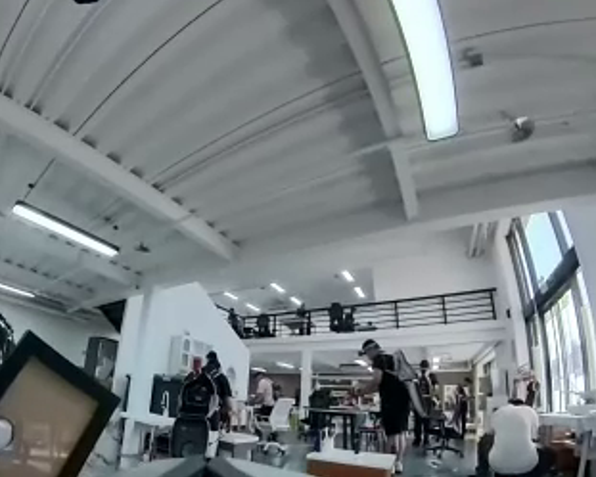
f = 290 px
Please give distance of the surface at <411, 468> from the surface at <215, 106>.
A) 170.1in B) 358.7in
A)

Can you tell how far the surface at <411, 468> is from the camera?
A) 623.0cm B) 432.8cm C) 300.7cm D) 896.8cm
C)

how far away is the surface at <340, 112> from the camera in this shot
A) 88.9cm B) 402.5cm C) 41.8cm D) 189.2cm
D)

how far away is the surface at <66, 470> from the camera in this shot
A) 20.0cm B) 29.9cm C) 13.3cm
C)

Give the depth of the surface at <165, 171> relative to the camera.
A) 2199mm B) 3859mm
A)

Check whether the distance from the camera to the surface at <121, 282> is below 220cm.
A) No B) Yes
A)

